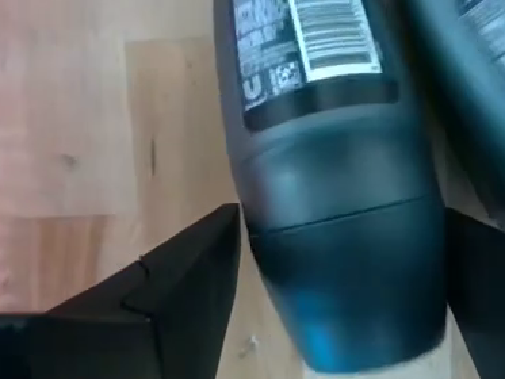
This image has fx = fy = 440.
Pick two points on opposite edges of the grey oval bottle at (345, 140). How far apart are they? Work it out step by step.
Real size ≈ 4.1 cm
Endpoints: (231, 164), (423, 125)
Size in the image = √((423 − 231)² + (164 − 125)²) = 196 px
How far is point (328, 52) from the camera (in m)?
0.085
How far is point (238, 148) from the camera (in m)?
0.092
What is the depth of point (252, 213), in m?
0.090
